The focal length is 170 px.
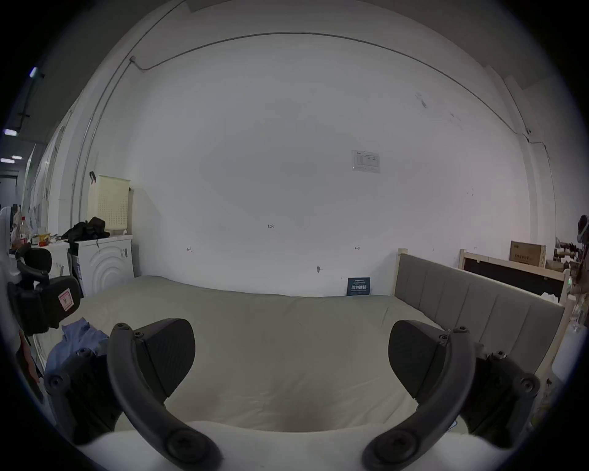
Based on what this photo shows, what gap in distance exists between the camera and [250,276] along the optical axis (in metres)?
1.17

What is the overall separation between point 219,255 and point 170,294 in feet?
1.47

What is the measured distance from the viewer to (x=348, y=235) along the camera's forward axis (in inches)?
45.71

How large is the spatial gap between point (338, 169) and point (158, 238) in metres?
1.52

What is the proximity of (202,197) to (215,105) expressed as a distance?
0.82 meters

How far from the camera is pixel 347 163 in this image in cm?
113.4

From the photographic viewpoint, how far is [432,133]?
110.7 centimetres

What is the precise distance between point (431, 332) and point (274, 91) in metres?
1.62

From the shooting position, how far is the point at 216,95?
109.7 centimetres

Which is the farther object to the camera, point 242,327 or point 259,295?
point 259,295

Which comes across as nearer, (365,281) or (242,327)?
(242,327)

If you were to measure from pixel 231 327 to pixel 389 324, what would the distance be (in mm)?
741

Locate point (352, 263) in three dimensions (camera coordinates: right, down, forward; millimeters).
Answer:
(401, 193, 1171)

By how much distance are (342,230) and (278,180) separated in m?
0.55

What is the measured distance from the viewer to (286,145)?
3.701ft

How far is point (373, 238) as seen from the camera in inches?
45.73

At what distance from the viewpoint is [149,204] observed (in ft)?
3.77

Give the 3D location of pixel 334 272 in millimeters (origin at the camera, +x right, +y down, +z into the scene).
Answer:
(276, 253, 1174)

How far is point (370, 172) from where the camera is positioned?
1.14 metres

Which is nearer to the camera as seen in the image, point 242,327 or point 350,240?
point 242,327

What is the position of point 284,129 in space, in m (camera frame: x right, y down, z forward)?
(-0.076, -0.773, 1.121)
